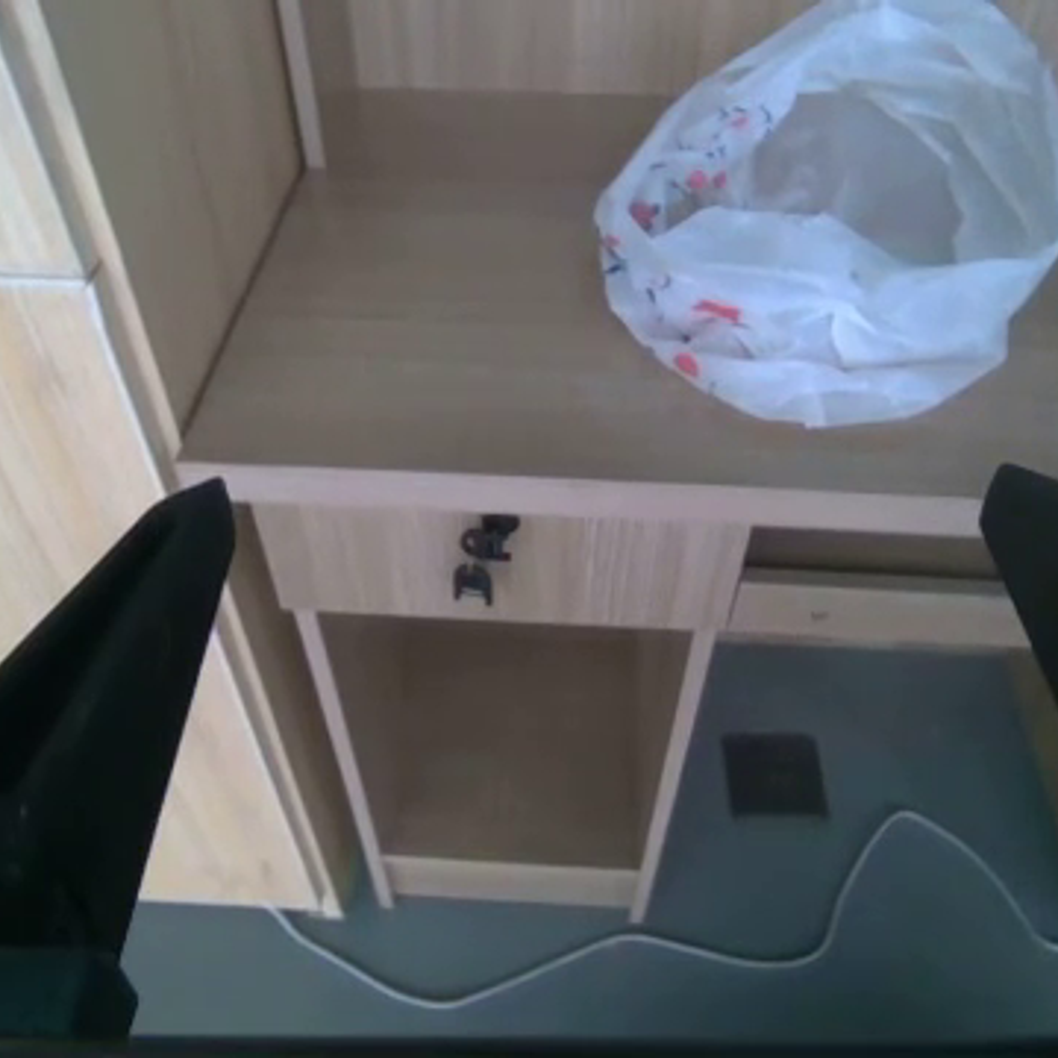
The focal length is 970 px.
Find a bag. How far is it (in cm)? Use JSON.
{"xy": [856, 312], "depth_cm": 49.5}
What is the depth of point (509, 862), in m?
0.935
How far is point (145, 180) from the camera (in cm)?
45.9
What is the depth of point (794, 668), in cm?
119.4
